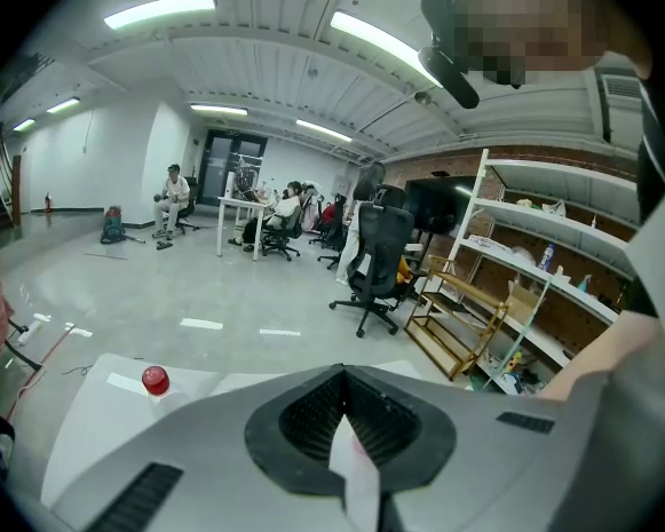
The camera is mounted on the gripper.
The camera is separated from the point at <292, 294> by 1.69 m.
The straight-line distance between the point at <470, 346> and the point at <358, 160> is 5.13 m.
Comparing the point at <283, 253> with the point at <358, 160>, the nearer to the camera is the point at <283, 253>.
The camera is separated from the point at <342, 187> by 4.81 m.
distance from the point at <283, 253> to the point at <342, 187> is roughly 3.02 m
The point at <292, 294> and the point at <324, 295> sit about 0.36 m from each other.
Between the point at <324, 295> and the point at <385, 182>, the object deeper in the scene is the point at <385, 182>.
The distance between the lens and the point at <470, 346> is 1.18 m.
